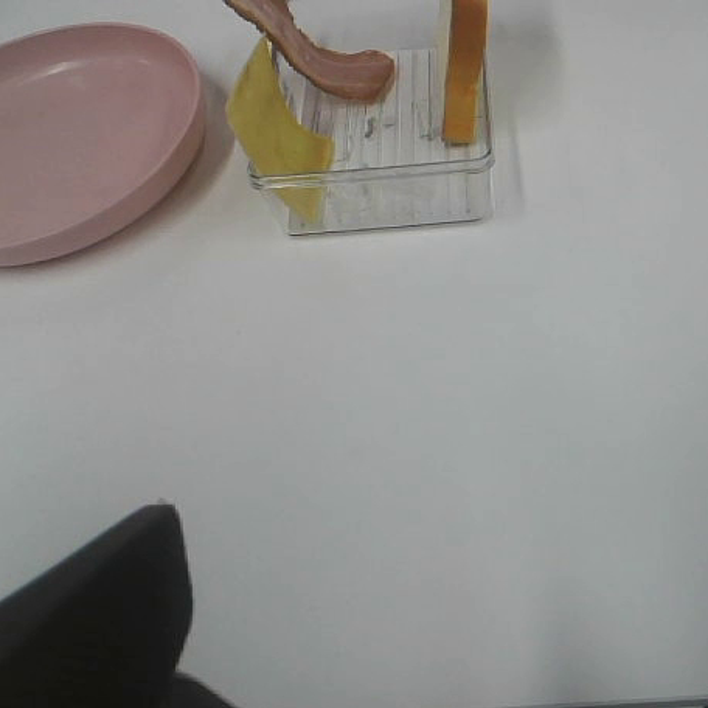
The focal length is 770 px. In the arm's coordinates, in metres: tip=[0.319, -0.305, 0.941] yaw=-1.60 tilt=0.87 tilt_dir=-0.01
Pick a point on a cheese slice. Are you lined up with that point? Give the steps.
Cheese slice: at (465, 45)
Spot straight below the gripper: (467, 682)
Offset right in the image ≈ 0.001 m
Offset up in the image ≈ 0.320 m
Image right, in the arm's axes = (cos(yaw), sin(yaw)) = (cos(-1.60), sin(-1.60)) = (-0.029, -1.000)
Image up, in the arm's axes = (-sin(yaw), cos(yaw)) = (1.000, -0.029)
Move = offset right × image right + offset up × image up = 0.001 × (-0.029, -1.000) + 0.320 × (1.000, -0.029) = (0.320, -0.010) m
Goal = tip + move = (0.319, -0.305) + (0.320, -0.010) = (0.639, -0.315) m
Length of the move = √(0.320² + (-0.010)²) = 0.320 m
Lined up (within 0.02 m)? 0.320 ≥ 0.02, so no
